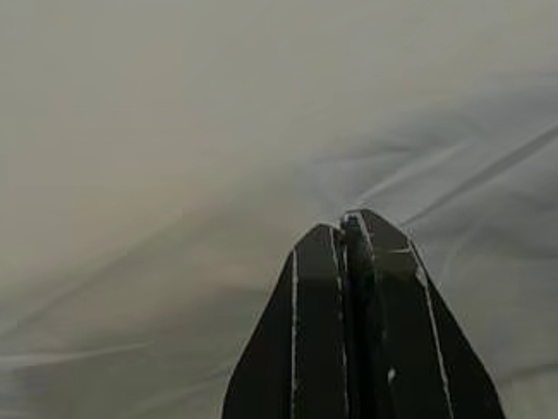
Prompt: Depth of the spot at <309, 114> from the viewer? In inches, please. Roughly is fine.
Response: around 10 inches

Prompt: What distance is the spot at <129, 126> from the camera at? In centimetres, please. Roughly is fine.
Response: around 29 centimetres

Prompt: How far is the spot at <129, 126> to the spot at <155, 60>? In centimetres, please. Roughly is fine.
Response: around 3 centimetres

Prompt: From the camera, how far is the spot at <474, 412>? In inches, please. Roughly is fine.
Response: around 3 inches

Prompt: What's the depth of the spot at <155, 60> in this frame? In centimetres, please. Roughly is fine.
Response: around 29 centimetres

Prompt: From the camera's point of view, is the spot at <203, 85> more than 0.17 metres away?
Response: yep

